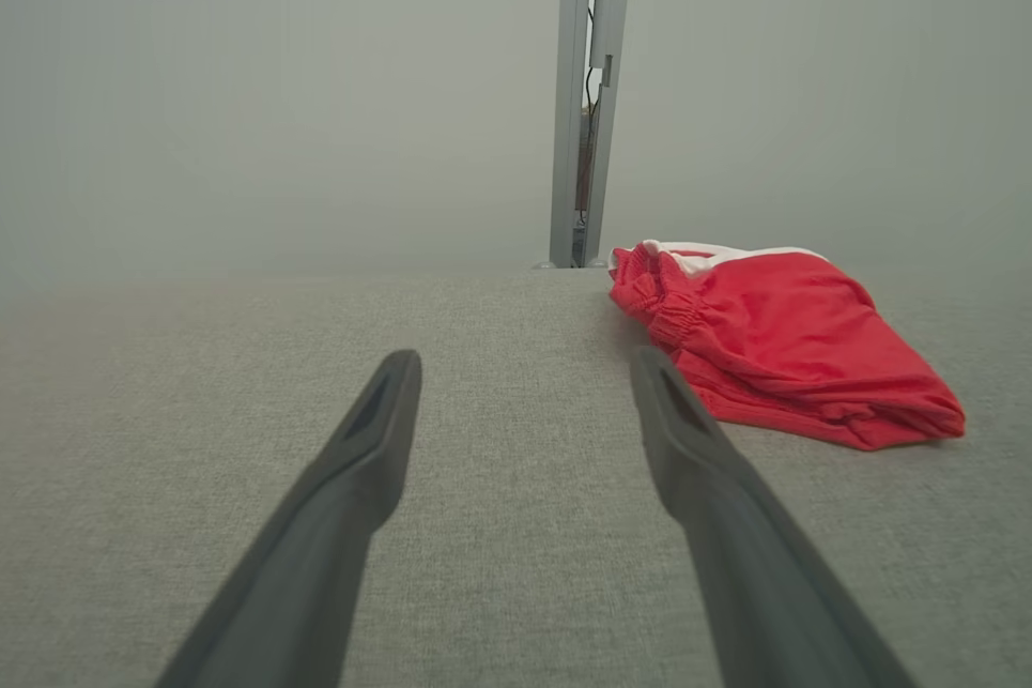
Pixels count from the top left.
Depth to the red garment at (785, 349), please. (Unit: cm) approx. 27.2 cm
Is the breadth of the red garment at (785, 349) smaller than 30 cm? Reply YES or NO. YES
